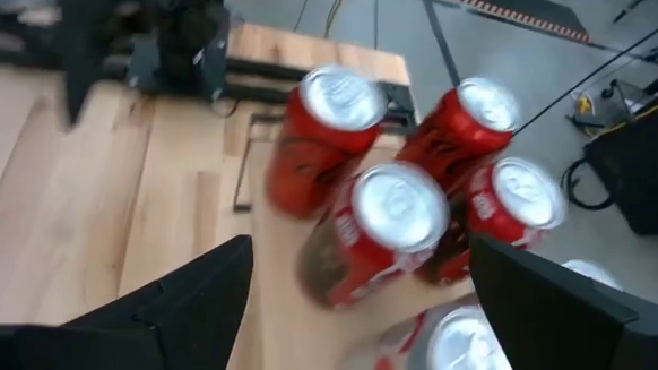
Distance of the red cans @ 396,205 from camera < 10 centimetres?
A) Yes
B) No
B)

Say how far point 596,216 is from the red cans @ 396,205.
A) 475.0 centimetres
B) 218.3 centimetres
B)

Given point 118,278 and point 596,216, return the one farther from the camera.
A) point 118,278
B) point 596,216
B)

